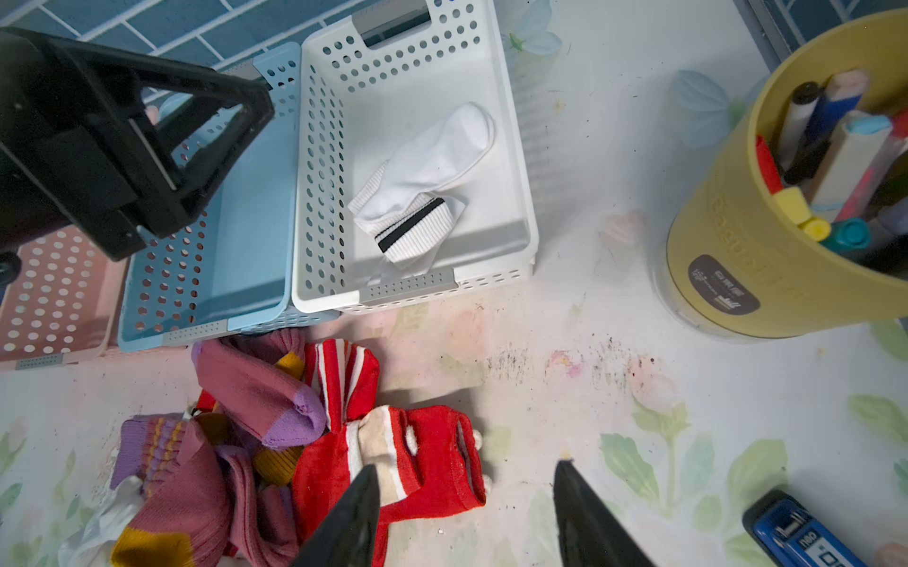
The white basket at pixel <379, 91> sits 444 mm from the gripper's fingertips.
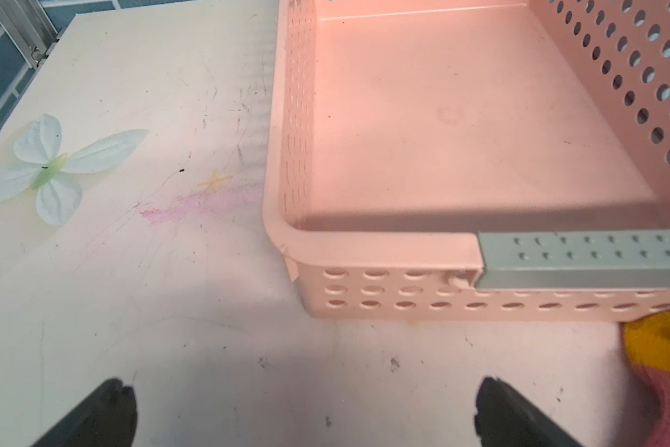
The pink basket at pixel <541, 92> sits 254 mm from the gripper's fingertips.
